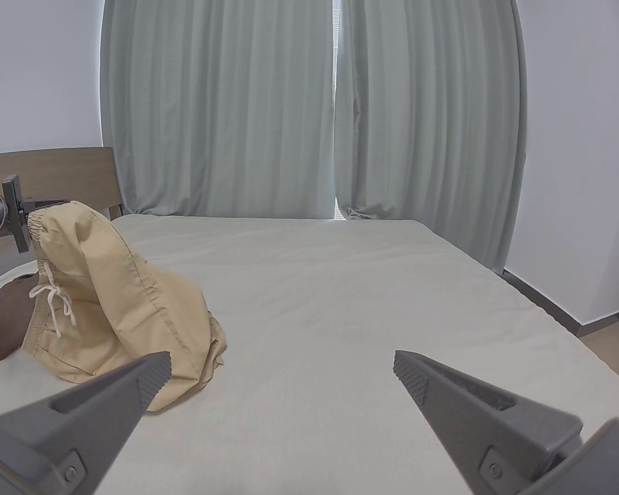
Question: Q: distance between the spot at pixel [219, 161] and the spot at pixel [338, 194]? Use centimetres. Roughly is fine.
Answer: 75

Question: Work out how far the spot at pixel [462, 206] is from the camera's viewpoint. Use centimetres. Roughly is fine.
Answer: 146

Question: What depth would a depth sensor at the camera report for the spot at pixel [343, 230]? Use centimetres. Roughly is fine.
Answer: 126

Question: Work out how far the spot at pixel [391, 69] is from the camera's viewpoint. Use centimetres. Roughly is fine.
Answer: 113

